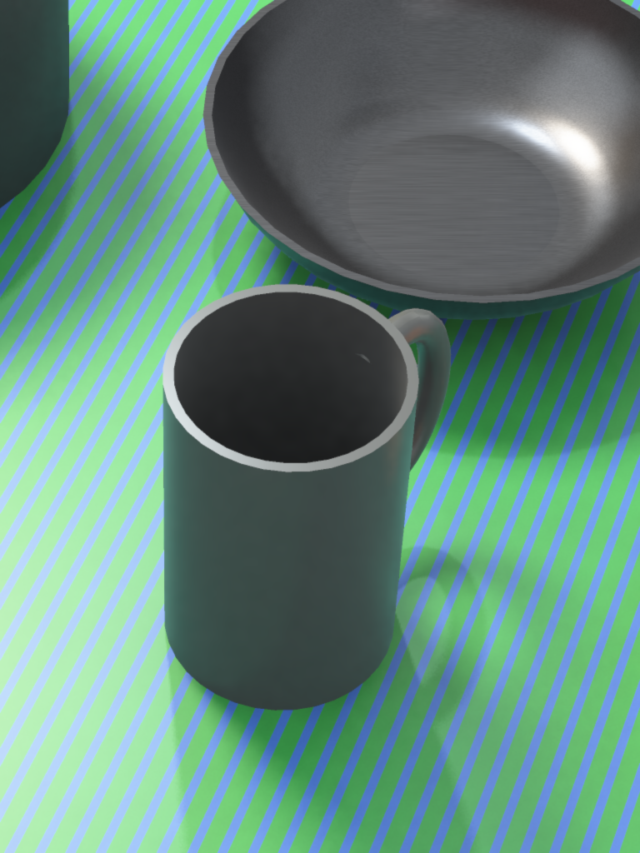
the bowl near 438,147 or the mug near 292,534 nearer to camera
Format: JSON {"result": "mug"}
How far into the scene is point 119,366, counting from the camera? (Unit: cm) Format: JSON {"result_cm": 86.3}
depth from camera for point 157,64
(Unit: cm) Format: JSON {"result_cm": 96.6}
Which of these is closer to the viewer: point 637,52 or point 379,366? Format: JSON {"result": "point 379,366"}
Quick one: depth of point 438,410? (Unit: cm) Format: JSON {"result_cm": 79.3}
what is distance of point 498,89 to the camera
(Unit: cm) Format: JSON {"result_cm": 94.8}
